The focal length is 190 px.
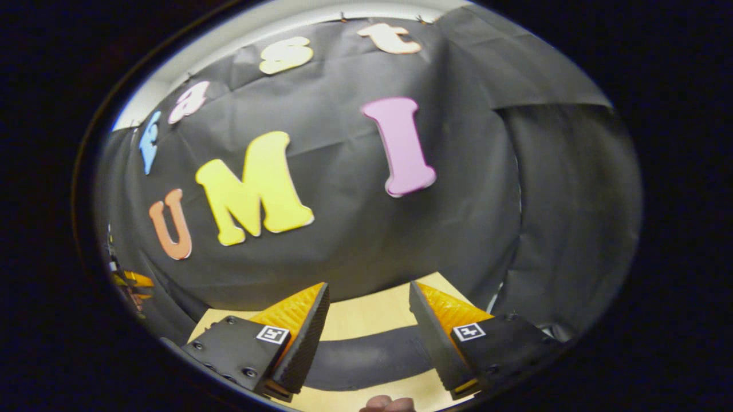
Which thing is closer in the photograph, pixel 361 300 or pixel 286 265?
pixel 286 265

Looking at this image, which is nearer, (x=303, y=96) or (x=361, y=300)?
(x=303, y=96)

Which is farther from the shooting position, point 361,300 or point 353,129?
point 361,300

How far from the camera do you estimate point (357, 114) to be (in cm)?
46.0

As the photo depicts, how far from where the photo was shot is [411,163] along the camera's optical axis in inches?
19.60

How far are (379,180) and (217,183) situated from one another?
51.0 centimetres

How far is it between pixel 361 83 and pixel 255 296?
923 mm

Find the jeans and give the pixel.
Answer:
(366, 358)

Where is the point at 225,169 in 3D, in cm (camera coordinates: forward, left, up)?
(42.8, 43.9, 14.5)

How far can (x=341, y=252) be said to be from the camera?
52.3 cm

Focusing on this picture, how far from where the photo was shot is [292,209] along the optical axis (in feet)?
1.558

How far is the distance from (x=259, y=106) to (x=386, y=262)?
28.12 inches

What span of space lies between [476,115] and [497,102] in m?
0.140

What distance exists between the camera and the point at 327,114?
0.451 metres

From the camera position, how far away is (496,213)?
567 mm

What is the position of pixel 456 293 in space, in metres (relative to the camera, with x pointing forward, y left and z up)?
(0.472, -0.275, -0.294)

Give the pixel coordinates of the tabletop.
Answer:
[366, 318]

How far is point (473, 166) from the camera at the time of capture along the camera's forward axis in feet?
1.725

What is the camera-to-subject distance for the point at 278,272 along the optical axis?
0.508 metres
